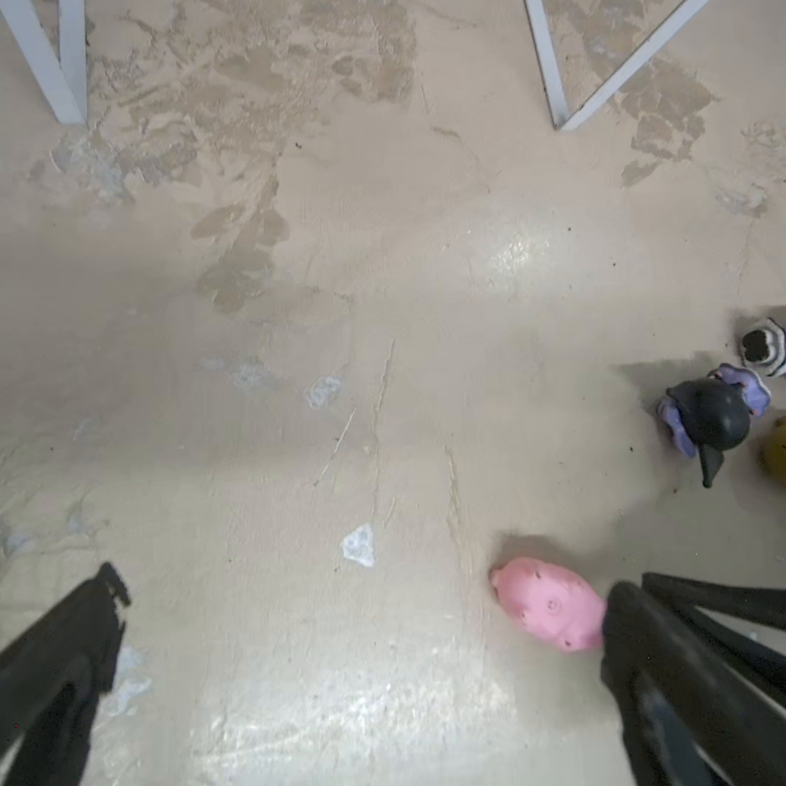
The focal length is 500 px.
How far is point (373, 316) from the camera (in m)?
0.261
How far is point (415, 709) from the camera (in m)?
0.223
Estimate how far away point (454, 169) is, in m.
0.294
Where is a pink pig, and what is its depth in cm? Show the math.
Location: (554, 604)
Edges: (533, 635), (566, 569)
Span in pixels = sqrt((566 - 533)**2 + (635 - 569)**2) = 74 px
Physical span ~ 3.2 cm
Distance = focal length * physical span / span in pixels = 500 * 3.2 / 74 = 21.6 cm
